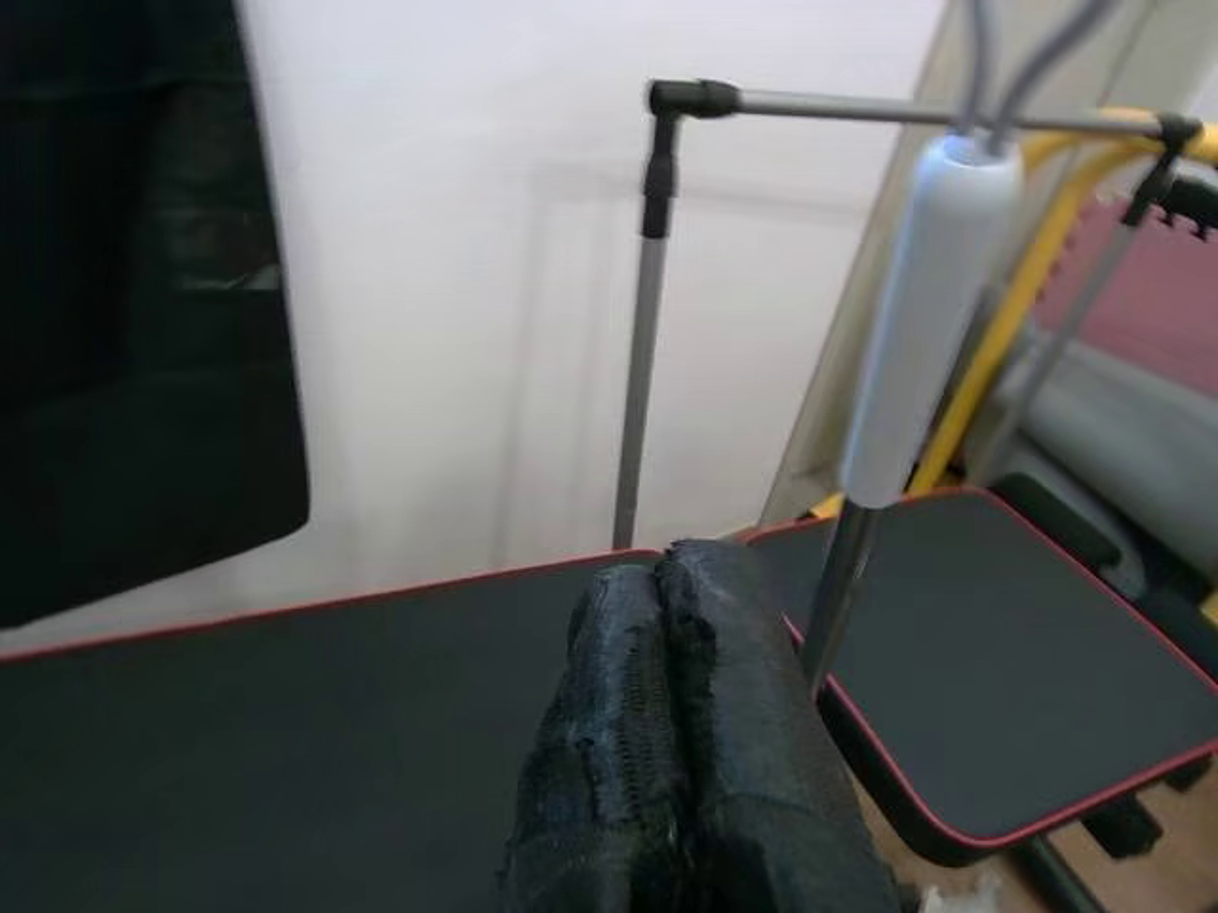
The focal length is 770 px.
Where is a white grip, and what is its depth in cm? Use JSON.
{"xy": [965, 189], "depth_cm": 19.4}
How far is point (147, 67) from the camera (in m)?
0.42
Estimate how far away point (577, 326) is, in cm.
75.3
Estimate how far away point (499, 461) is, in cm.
78.6
